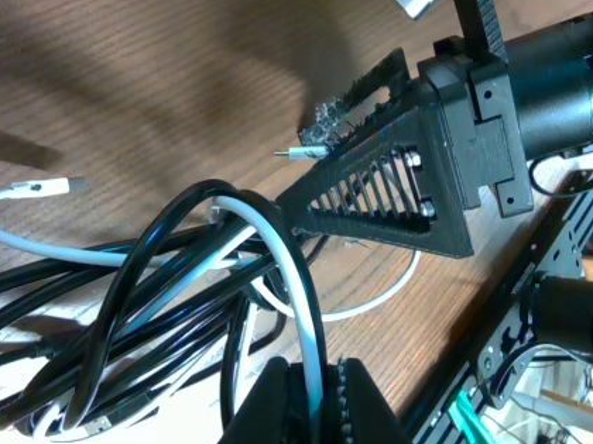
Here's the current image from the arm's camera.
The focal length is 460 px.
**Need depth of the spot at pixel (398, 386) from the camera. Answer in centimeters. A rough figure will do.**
35 cm.

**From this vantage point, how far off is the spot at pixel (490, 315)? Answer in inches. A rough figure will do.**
It's about 16 in away.

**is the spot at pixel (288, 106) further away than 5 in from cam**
Yes

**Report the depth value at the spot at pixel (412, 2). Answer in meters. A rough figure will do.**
Looks like 0.18 m.

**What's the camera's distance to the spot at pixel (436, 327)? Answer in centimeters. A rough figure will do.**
I'd say 38 cm.

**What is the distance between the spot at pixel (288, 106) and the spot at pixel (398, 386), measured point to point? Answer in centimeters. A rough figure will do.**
Roughly 23 cm.

